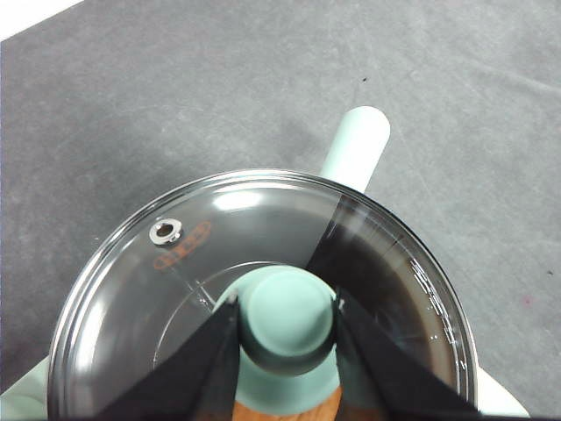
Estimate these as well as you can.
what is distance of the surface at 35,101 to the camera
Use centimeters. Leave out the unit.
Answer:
37
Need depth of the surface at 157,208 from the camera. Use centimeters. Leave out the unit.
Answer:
18
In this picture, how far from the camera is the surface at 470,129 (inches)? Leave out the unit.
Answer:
16
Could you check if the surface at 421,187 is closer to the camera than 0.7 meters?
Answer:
Yep.
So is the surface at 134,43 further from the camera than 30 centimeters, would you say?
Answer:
Yep.
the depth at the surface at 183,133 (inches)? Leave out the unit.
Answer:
14
